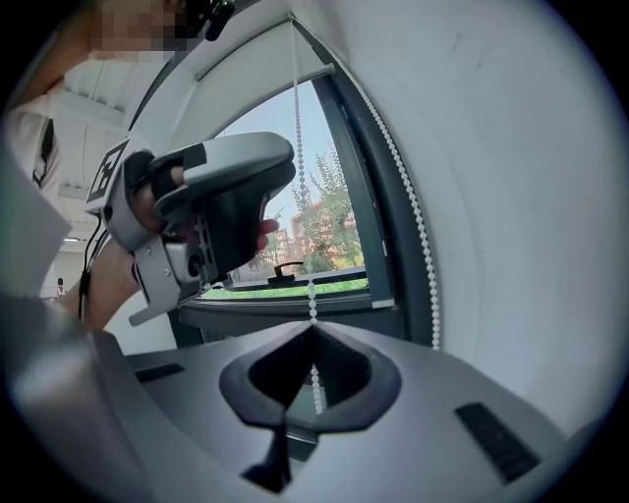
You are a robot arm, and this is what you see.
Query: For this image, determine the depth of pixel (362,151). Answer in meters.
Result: approximately 0.223 meters
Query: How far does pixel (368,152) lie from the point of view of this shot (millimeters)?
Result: approximately 201 millimeters
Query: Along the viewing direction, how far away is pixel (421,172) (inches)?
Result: approximately 5.2 inches
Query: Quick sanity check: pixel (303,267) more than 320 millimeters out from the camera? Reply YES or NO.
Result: YES
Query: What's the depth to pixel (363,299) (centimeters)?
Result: approximately 21.1 centimeters
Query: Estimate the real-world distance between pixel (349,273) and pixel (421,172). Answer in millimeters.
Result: approximately 366 millimeters
